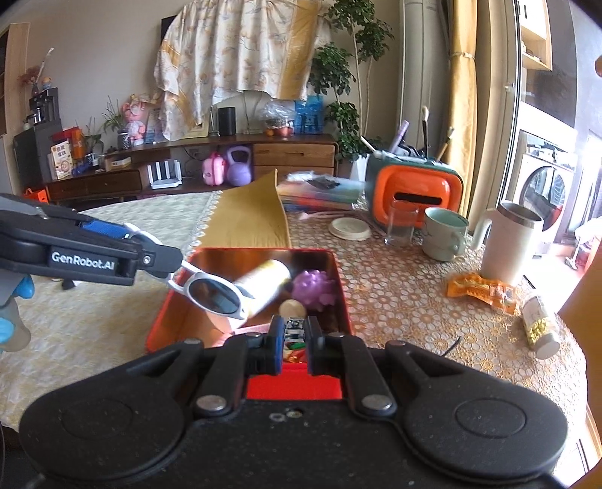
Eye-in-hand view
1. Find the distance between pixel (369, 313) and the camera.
0.349 meters or so.
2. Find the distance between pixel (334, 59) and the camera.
1.378 meters or so.
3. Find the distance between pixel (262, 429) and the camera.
0.049 meters or so.
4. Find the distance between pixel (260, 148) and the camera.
1.637 meters or so.
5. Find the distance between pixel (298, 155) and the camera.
1.646 meters or so.
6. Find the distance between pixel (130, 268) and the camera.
0.126 meters or so.
